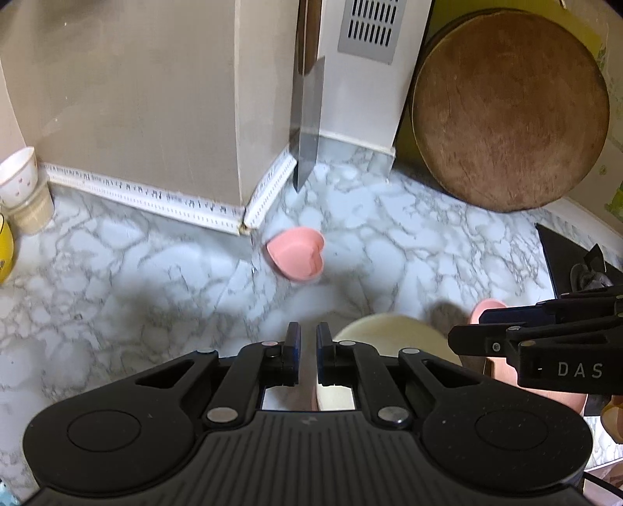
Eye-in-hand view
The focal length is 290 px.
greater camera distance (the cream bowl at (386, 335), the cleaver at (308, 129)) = cleaver
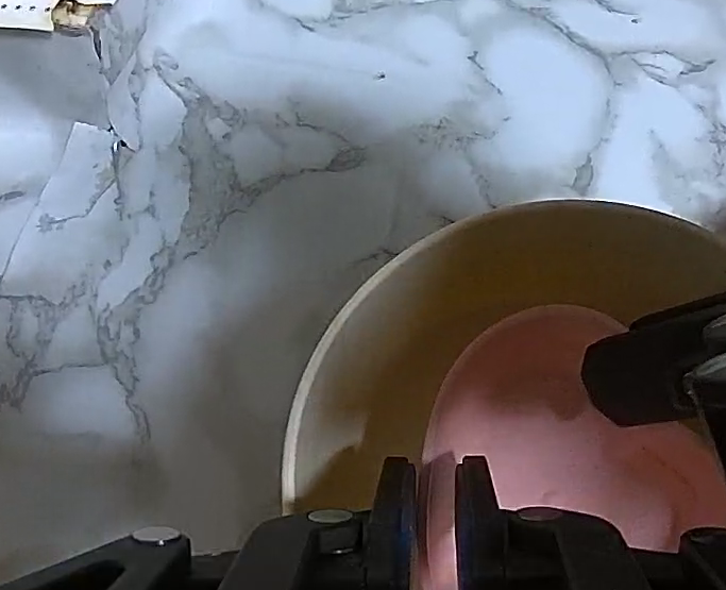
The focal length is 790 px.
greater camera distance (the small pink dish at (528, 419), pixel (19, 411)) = pixel (19, 411)
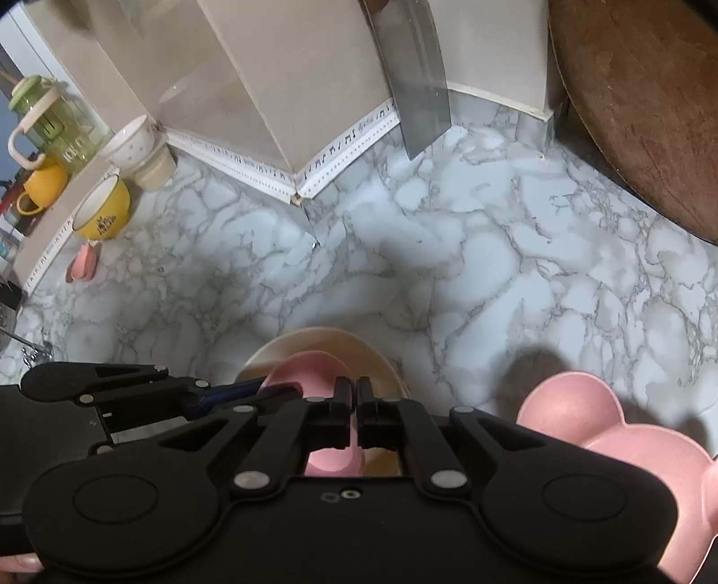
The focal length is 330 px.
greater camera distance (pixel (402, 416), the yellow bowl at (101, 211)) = yellow bowl at (101, 211)
